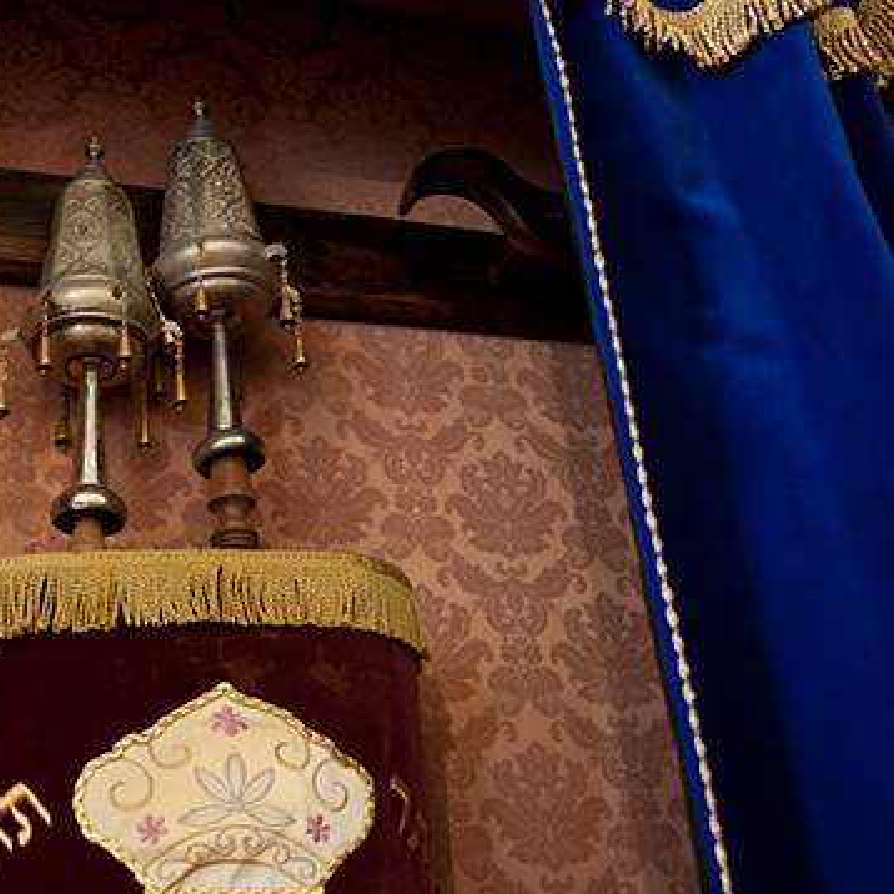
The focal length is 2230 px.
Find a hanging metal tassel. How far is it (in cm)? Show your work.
Pixel: (1, 383)
Endpoints: (1, 418), (3, 335)
Size in the image = sqrt((3 - 1)^2 + (418 - 335)^2) = 83 px
Actual size ≈ 5.6 cm
Distance = focal length * actual size / size in the image = 2230 * 5.6 / 83 = 150.5 cm
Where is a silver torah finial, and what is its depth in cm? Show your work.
Pixel: (223, 305)
Endpoints: (198, 101), (243, 545)
Size in the image = sqrt((243 - 198)^2 + (545 - 101)^2) = 446 px
Actual size ≈ 30.7 cm
Distance = focal length * actual size / size in the image = 2230 * 30.7 / 446 = 153.5 cm
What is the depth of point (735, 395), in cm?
120.1
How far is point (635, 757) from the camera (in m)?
1.62
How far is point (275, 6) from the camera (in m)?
1.83
